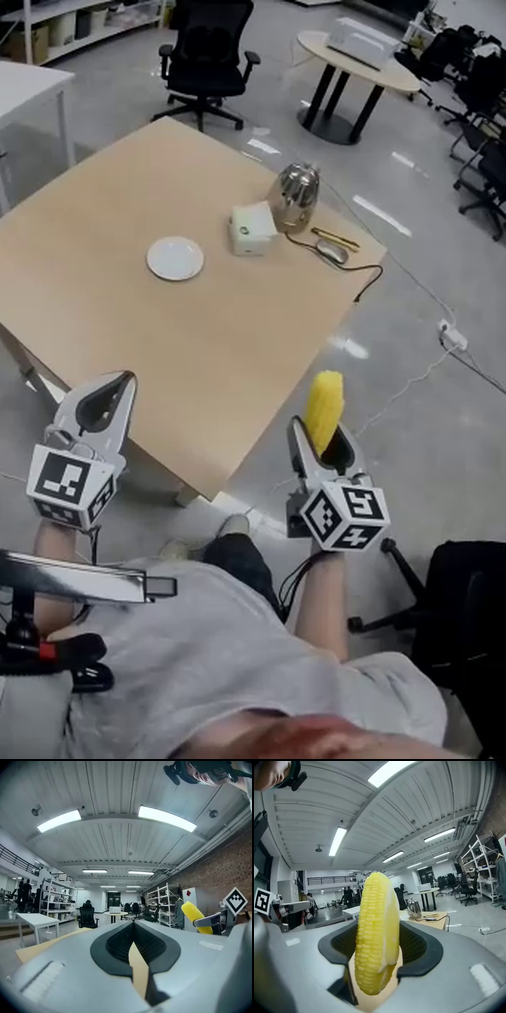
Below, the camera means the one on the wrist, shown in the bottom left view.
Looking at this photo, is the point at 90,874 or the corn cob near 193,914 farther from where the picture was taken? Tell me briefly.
The point at 90,874 is further away.
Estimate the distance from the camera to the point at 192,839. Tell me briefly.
About 1.43 metres from the camera.
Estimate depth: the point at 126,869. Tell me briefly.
I'd say 3.77 metres.
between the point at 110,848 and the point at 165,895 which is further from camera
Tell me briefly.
The point at 165,895, by depth.
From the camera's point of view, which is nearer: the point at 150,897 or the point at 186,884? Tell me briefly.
I'd say the point at 186,884.
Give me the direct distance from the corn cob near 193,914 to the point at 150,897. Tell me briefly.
Close to 5.22 metres.
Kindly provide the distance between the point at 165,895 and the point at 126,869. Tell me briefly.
Around 2.38 metres, point to point.
